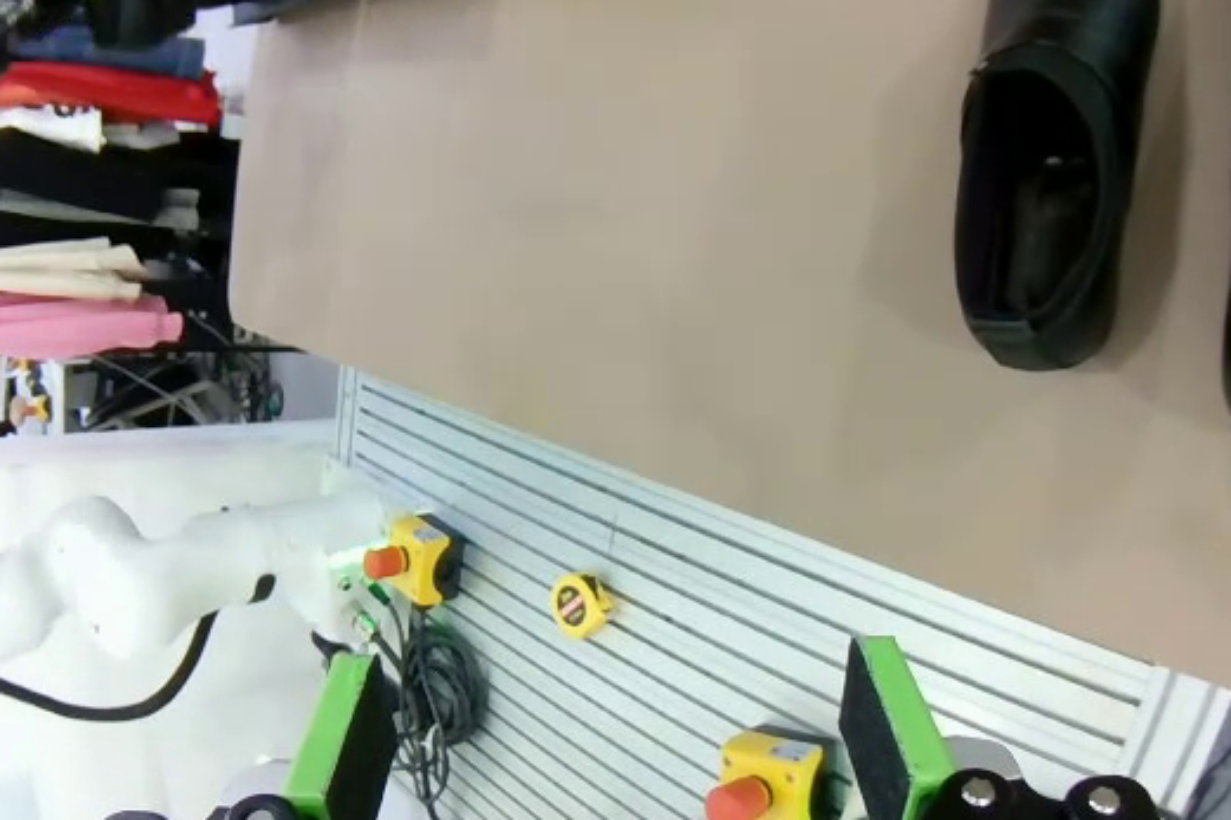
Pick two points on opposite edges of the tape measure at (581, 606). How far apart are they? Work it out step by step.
True span: about 6.0 cm
Opposite edges: (566, 575), (594, 632)
Apparent span = sqrt((594 - 566)^2 + (632 - 575)^2) = 64 px
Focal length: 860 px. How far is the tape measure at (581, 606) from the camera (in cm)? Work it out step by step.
Distance from the camera = focal length * true span / apparent span = 860 * 6.0 / 64 = 80.6 cm
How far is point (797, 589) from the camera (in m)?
0.65
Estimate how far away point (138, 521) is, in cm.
184.7
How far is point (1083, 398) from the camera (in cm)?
37.1
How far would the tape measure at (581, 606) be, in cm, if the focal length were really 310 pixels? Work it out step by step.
Distance from the camera = focal length * true span / apparent span = 310 * 6.0 / 64 = 29.1 cm
